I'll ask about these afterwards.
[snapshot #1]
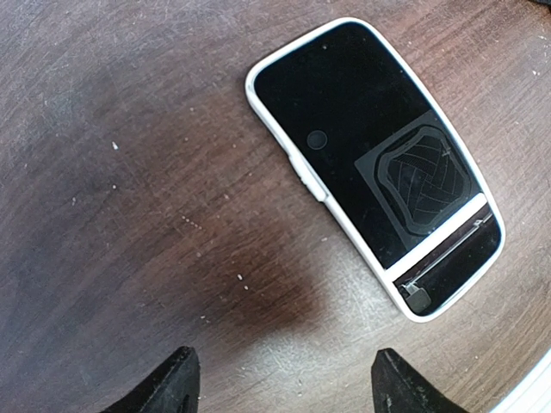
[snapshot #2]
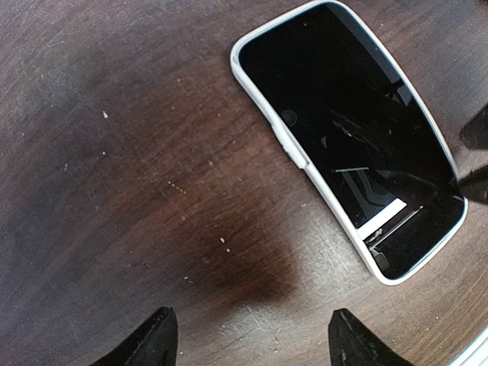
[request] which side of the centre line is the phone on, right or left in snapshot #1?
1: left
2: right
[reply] 2
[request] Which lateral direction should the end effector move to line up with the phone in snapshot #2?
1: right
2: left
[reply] 1
